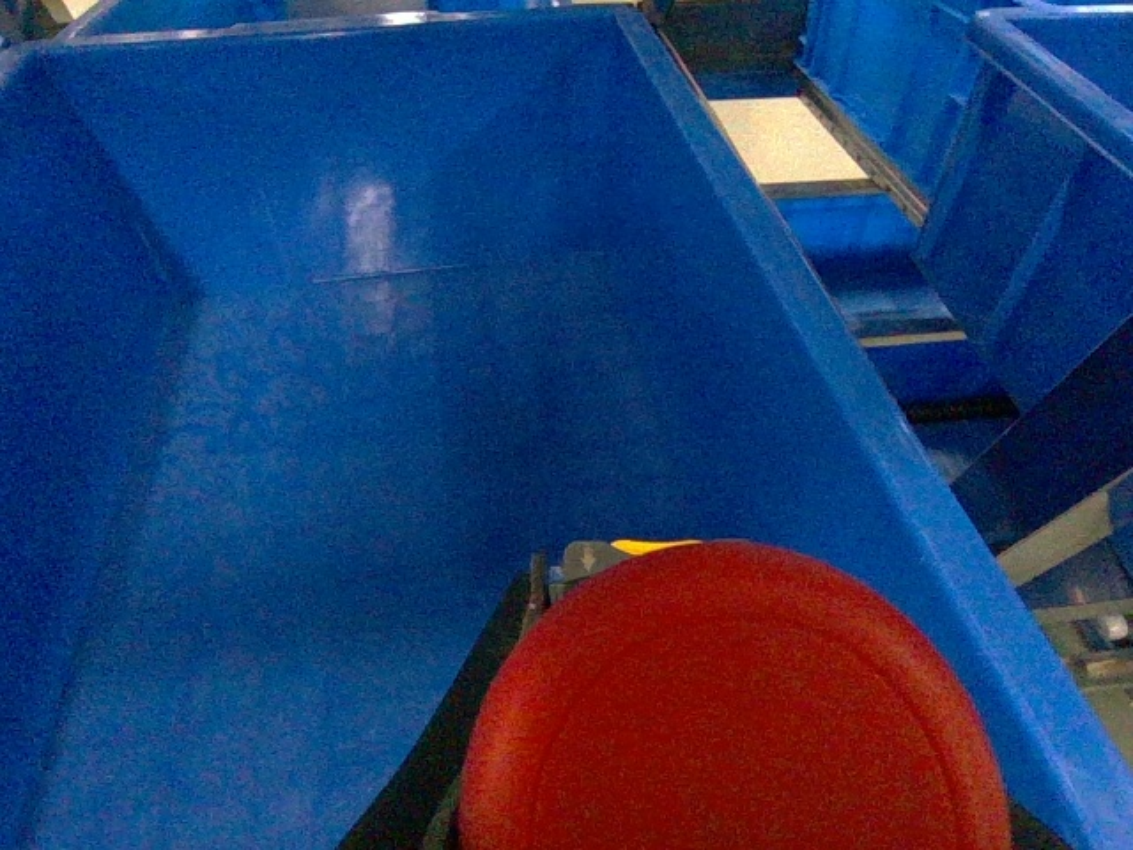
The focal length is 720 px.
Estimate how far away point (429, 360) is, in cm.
47.1
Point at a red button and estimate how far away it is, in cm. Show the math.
Pixel: (735, 710)
Edges: (487, 695), (967, 695)
Span in pixels = 967 - 487 = 480 px
Real span ≈ 4.2 cm
Depth = focal length * real span / span in pixels = 720 * 4.2 / 480 = 6.3 cm
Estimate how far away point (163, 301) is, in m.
0.483
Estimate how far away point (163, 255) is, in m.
0.486
